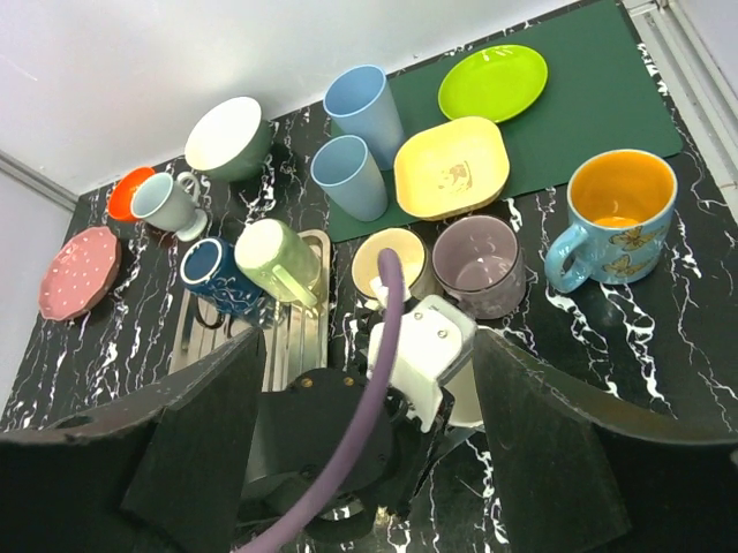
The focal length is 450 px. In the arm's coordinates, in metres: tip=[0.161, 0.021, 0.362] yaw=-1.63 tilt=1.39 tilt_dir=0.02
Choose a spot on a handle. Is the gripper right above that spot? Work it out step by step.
Handle: at (301, 293)
Where the gripper would land: (523, 462)
Error right in the image ≈ -0.232 m
Error up in the image ≈ 0.208 m
Image right, in the arm's axes = (cos(yaw), sin(yaw)) = (cos(-1.63), sin(-1.63)) = (-0.059, -0.998)
Image up, in the arm's axes = (-sin(yaw), cos(yaw)) = (0.998, -0.059)
Move = error right × image right + error up × image up = -0.232 × (-0.059, -0.998) + 0.208 × (0.998, -0.059) = (0.221, 0.219) m
New position = tip + move = (0.161, 0.021) + (0.221, 0.219) = (0.382, 0.240) m
Distance to move = √(0.221² + 0.219²) = 0.311 m
Lined up (within 0.02 m)? 0.311 ≥ 0.02, so no
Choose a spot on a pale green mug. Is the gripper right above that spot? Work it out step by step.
Pale green mug: at (272, 256)
Where the gripper would land: (523, 462)
Error right in the image ≈ -0.247 m
Error up in the image ≈ 0.240 m
Image right, in the arm's axes = (cos(yaw), sin(yaw)) = (cos(-1.63), sin(-1.63)) = (-0.059, -0.998)
Image up, in the arm's axes = (-sin(yaw), cos(yaw)) = (0.998, -0.059)
Move = error right × image right + error up × image up = -0.247 × (-0.059, -0.998) + 0.240 × (0.998, -0.059) = (0.254, 0.232) m
New position = tip + move = (0.161, 0.021) + (0.254, 0.232) = (0.415, 0.253) m
Distance to move = √(0.254² + 0.232²) = 0.344 m
Lined up (within 0.02 m)? 0.344 ≥ 0.02, so no
